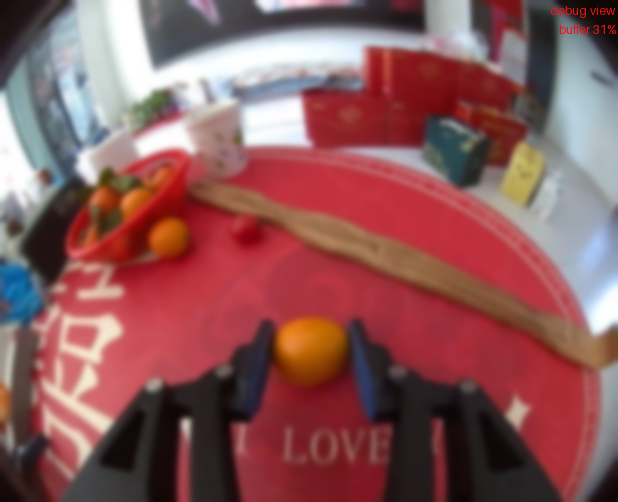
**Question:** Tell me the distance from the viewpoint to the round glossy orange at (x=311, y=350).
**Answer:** about 97 millimetres

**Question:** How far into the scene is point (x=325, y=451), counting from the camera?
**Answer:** about 94 millimetres

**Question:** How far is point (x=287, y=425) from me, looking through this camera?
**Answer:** about 104 millimetres

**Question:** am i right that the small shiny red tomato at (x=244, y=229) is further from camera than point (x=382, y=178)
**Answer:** no

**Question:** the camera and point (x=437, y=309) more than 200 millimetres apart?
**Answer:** no

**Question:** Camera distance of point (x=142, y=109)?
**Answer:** about 1122 millimetres

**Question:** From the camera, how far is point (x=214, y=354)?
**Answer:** about 132 millimetres

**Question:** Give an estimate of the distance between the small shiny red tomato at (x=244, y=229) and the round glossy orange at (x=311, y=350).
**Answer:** about 111 millimetres

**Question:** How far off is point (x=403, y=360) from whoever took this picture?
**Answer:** about 120 millimetres

